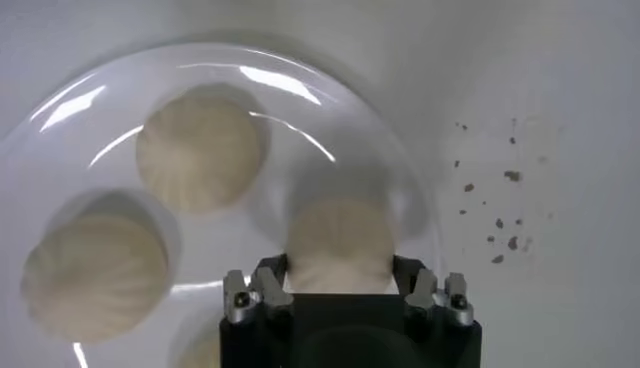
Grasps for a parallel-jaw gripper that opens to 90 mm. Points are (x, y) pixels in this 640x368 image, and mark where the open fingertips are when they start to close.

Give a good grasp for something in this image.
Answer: [[54, 221], [152, 318]]

